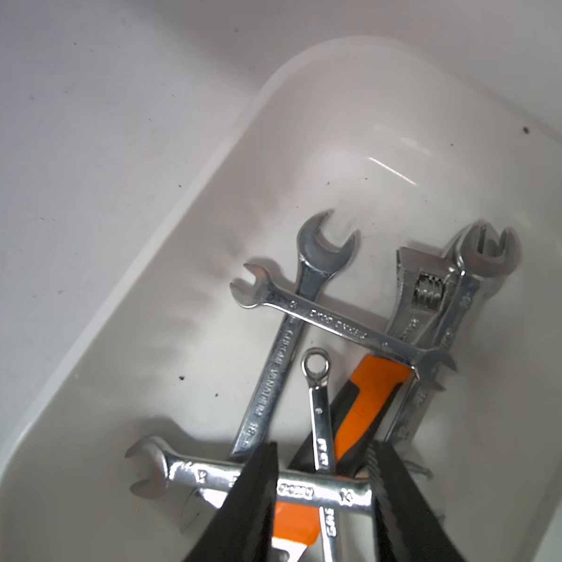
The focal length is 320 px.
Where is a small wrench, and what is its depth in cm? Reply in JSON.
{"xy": [424, 359], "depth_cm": 15.7}
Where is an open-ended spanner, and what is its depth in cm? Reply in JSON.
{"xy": [317, 490], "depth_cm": 14.7}
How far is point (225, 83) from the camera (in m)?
0.195
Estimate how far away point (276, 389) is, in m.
0.165
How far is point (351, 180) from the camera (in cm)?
18.5
